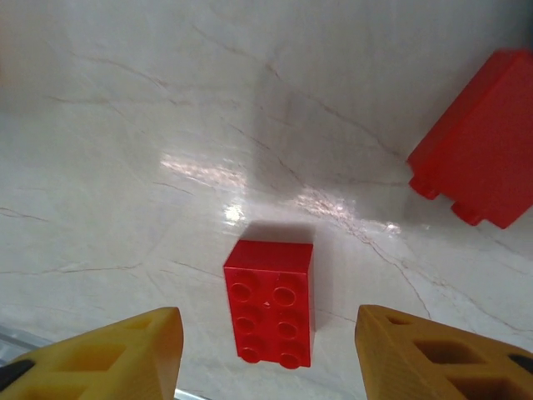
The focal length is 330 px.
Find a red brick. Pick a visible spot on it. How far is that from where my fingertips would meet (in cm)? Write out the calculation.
Where the fingertips would meet: at (267, 324), depth ≈ 9.3 cm
Red brick: at (271, 305), depth ≈ 12.2 cm
Forward = object depth − fingertip depth = 12.2 − 9.3 = 2.9 cm
Right of the fingertips ≈ 0.2 cm
Down from the fingertips ≈ 0.4 cm
Distance = √(forward² + right² + down²) = √(2.9² + 0.2² + 0.4²) = 2.9 cm
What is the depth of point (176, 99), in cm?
11.8
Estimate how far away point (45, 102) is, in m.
0.132
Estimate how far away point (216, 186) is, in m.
0.129
